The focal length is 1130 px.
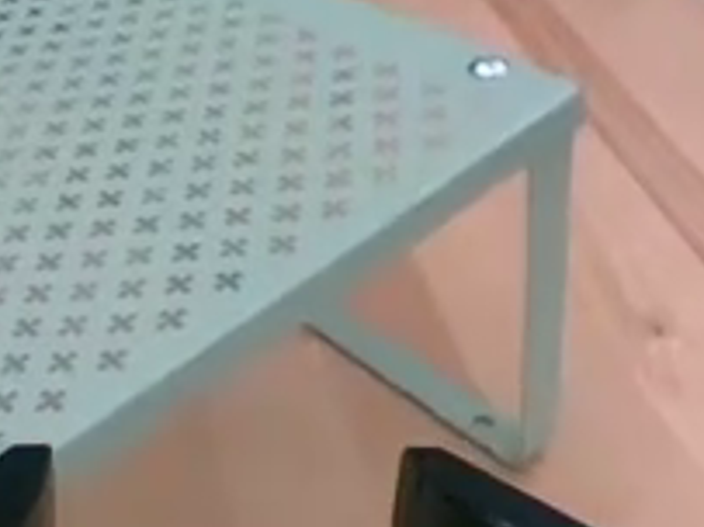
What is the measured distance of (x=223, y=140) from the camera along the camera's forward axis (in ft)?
0.967

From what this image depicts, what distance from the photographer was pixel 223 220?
0.269m

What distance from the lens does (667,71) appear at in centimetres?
54.2

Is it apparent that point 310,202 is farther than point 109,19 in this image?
No

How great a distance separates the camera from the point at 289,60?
320 mm

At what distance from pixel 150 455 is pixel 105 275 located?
0.493 ft

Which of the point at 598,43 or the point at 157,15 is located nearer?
the point at 157,15

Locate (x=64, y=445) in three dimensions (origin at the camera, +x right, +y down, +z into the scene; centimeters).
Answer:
(-5.8, 3.7, 22.0)

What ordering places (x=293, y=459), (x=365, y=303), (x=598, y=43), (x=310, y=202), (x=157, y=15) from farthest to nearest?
(x=598, y=43), (x=365, y=303), (x=293, y=459), (x=157, y=15), (x=310, y=202)

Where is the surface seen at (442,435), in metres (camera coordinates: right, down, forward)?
(0.028, 0.058, 0.392)

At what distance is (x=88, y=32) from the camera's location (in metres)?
0.348

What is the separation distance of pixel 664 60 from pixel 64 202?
0.345 meters

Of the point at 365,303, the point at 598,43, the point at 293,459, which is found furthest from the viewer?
the point at 598,43

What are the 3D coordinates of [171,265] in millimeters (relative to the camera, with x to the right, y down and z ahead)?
(-43, 0, 259)

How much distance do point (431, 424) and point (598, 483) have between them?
56 millimetres

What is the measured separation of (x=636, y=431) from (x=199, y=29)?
0.629 feet

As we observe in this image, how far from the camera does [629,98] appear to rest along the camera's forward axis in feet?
1.734

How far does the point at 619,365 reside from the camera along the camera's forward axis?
0.411 metres

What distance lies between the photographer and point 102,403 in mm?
228

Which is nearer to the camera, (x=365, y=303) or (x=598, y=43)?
(x=365, y=303)

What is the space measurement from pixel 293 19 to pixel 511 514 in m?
0.263

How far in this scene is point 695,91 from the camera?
0.529m

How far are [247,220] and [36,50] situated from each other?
12.0 cm
